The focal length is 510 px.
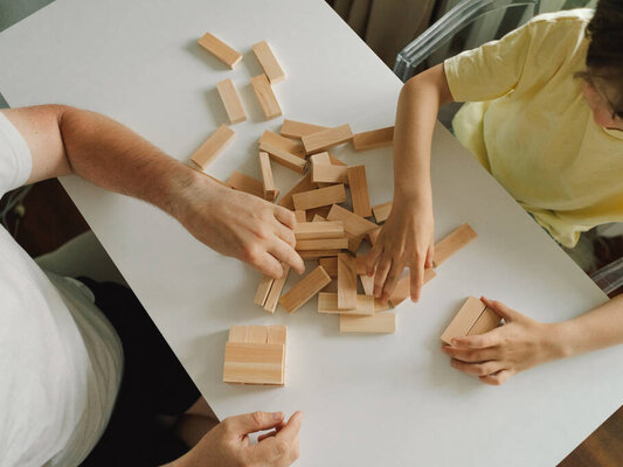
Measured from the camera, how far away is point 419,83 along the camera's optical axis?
1020 millimetres

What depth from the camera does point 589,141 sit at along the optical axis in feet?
3.35

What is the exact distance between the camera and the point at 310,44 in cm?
112

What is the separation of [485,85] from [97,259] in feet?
3.15

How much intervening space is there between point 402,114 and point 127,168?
0.54 m

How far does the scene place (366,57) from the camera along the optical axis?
110 cm

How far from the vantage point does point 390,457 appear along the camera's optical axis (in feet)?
2.77

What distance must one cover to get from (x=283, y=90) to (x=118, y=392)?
746 millimetres

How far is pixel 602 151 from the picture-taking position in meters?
1.01

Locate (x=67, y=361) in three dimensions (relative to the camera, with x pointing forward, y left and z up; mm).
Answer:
(928, 436, -229)

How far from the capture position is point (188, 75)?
111 cm

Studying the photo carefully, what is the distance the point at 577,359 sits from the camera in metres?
0.90

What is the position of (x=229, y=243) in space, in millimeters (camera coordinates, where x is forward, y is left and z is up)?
(924, 146, -18)

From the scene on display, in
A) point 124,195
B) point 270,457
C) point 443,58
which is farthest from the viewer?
point 443,58

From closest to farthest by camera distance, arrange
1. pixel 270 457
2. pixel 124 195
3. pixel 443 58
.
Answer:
pixel 270 457 → pixel 124 195 → pixel 443 58

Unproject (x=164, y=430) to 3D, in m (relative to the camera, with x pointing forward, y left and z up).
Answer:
(1.19, 0.34, -0.45)

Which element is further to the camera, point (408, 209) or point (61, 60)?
point (61, 60)

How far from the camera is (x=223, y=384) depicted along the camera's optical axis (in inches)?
35.1

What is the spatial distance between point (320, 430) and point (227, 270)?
0.33m

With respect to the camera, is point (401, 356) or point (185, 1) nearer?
point (401, 356)

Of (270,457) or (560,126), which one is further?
(560,126)

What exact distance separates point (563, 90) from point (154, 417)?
1.14m

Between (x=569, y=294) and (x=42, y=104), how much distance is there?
1115 mm
